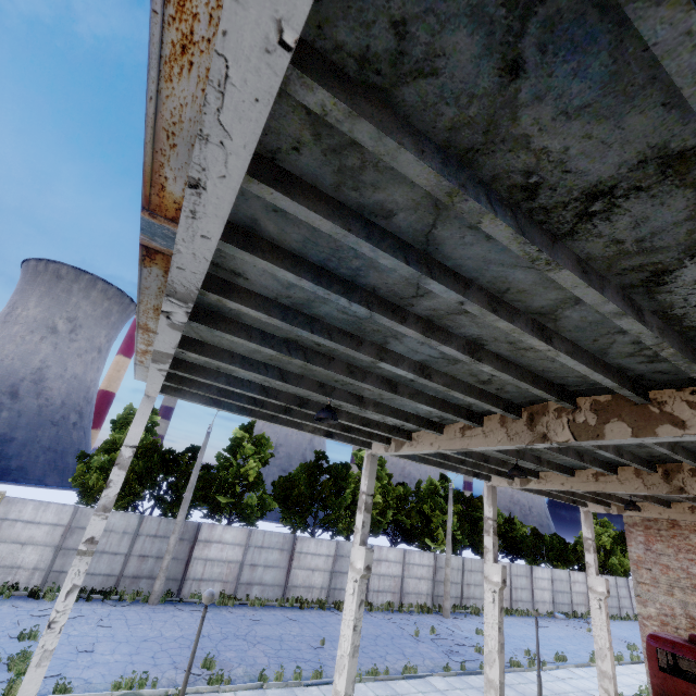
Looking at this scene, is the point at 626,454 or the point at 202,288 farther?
the point at 626,454

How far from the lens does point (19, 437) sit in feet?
207

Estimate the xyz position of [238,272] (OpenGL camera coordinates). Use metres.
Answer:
(-1.47, 1.01, -4.67)

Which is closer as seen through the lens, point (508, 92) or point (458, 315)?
point (508, 92)

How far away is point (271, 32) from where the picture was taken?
4.79 ft

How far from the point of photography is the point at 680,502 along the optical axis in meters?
14.4

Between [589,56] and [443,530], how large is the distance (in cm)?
3751

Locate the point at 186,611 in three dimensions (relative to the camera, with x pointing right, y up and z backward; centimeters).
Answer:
(-791, -1292, -1705)

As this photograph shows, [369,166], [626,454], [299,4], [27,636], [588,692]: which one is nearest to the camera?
[299,4]

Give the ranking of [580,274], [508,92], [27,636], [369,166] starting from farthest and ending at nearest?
[27,636] > [580,274] > [369,166] > [508,92]

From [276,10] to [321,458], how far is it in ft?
89.4

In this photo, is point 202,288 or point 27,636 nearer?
point 202,288

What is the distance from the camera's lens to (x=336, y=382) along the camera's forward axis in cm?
763

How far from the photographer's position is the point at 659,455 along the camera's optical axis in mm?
9320

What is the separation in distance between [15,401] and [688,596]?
91.2 metres

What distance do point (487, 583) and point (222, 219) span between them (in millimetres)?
15455

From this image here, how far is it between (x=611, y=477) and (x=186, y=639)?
16.9 meters

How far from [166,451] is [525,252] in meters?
23.8

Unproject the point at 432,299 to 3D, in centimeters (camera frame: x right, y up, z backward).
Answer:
(110, 63, -454)

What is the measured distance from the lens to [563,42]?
187cm

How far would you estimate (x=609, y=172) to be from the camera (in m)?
2.48

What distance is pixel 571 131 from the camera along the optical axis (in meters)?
2.27

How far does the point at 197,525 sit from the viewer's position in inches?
778
